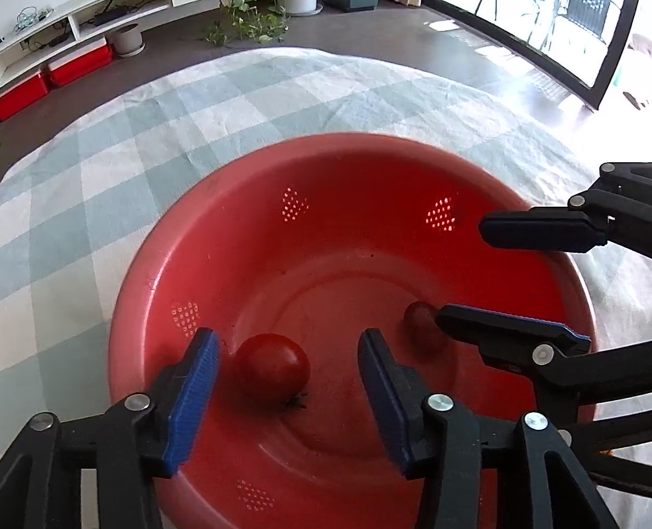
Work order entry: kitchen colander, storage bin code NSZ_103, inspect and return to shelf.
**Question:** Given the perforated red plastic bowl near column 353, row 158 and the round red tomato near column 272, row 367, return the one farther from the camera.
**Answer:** In terms of distance to the camera, between the perforated red plastic bowl near column 353, row 158 and the round red tomato near column 272, row 367 the larger belongs to the perforated red plastic bowl.

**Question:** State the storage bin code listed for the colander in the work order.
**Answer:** NSZ_103

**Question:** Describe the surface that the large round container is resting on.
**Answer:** a table with a checkered cloth

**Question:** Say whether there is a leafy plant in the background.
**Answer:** yes

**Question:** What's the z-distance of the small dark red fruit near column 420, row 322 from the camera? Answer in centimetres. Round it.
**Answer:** The small dark red fruit near column 420, row 322 sits 16 cm from the camera.

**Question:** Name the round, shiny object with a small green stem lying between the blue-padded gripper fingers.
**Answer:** a tomato

